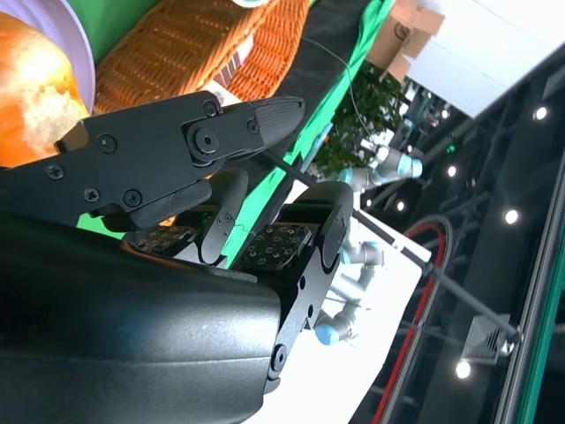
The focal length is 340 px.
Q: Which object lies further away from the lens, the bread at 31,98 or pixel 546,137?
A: pixel 546,137
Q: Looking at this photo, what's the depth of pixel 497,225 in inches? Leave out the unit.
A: 97.7
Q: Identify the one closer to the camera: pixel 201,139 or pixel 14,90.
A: pixel 201,139
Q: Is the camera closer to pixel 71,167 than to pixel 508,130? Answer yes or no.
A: yes
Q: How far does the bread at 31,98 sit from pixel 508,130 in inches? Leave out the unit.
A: 138.1
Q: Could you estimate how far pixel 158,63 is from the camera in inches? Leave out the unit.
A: 10.1
